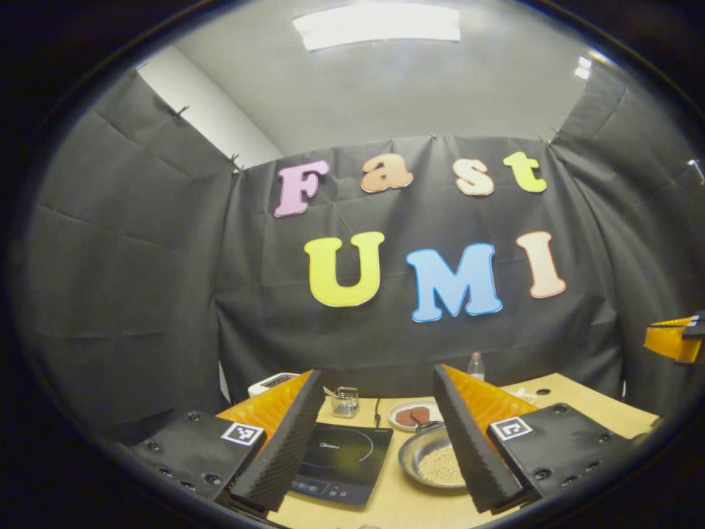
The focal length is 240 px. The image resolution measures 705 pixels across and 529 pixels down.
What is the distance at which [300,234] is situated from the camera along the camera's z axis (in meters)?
1.086

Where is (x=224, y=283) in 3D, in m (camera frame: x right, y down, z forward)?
(-0.653, 0.108, 1.064)

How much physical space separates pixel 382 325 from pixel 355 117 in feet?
8.904

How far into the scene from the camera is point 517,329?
71.9 cm

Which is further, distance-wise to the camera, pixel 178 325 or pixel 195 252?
pixel 195 252

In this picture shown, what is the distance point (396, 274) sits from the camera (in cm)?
93.1

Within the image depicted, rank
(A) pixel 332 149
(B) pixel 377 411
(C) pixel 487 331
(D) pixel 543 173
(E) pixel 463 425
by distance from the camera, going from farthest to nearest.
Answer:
(A) pixel 332 149
(D) pixel 543 173
(C) pixel 487 331
(B) pixel 377 411
(E) pixel 463 425

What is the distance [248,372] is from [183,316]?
0.421 m

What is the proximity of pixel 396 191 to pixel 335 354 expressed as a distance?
0.867 meters

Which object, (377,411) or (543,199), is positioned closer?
(377,411)

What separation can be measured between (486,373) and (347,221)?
95.1 centimetres

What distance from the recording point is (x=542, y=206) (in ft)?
2.666

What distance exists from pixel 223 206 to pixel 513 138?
1.813m

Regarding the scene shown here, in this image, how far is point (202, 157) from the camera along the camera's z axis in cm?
111.7

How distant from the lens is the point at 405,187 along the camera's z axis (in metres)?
1.037

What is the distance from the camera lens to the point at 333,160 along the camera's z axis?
1.223 metres

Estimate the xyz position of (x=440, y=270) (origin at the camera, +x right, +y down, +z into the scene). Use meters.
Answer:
(0.354, 0.028, 0.892)

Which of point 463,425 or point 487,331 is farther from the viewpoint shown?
point 487,331

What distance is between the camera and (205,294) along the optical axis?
3.200 ft

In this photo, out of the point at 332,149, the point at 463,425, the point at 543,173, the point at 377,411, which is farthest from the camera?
the point at 332,149

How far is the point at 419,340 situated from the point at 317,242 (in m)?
0.641

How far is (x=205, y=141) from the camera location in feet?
3.711

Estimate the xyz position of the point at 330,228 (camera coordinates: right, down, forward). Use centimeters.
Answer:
(-10.4, -18.9, 106.5)
